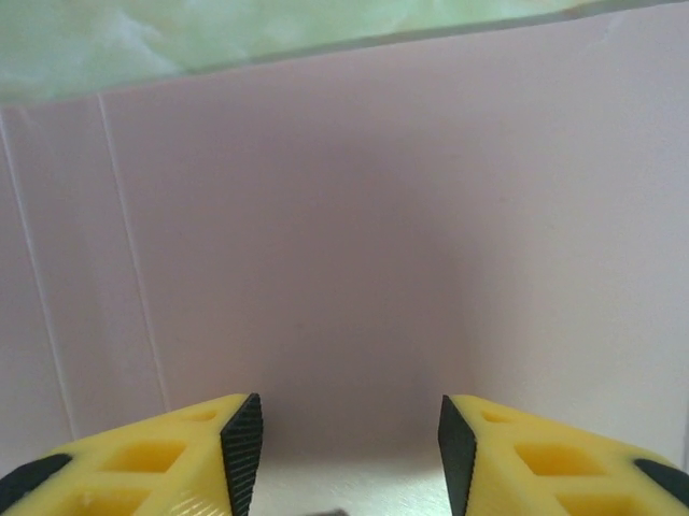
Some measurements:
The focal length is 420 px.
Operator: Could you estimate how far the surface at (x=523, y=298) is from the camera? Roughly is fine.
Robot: 10 centimeters
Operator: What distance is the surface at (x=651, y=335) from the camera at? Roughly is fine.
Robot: 11 centimeters
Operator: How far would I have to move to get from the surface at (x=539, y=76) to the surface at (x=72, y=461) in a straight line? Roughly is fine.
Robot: 12 centimeters
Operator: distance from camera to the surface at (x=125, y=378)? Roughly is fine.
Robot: 9 centimeters
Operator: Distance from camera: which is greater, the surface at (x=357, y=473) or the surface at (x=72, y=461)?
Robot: the surface at (x=357, y=473)
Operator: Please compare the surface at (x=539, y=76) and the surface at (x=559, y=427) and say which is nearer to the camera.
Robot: the surface at (x=559, y=427)
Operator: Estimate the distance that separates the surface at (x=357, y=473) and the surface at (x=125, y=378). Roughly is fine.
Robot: 6 centimeters
